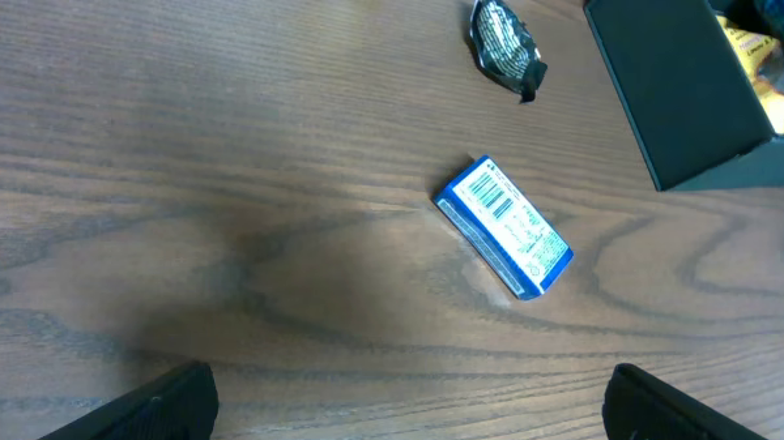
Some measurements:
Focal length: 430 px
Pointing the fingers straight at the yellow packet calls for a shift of 12 inches to the right and 2 inches up.
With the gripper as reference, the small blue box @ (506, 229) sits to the right.
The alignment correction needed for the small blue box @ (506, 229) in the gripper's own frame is 2 inches to the right and 1 inch down.
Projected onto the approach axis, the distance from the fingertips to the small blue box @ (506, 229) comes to 5 inches.
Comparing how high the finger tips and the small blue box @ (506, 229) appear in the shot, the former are lower.
